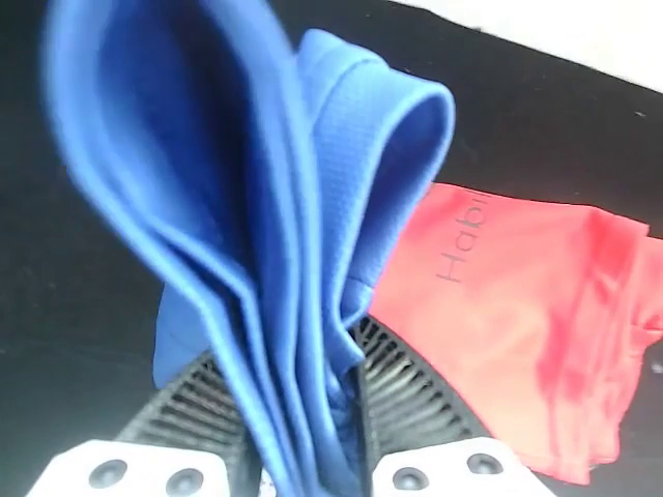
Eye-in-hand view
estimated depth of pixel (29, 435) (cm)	26.9
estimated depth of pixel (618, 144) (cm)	38.5
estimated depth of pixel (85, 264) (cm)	29.4
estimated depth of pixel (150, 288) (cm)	29.8
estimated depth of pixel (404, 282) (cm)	26.0
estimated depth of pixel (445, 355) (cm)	25.4
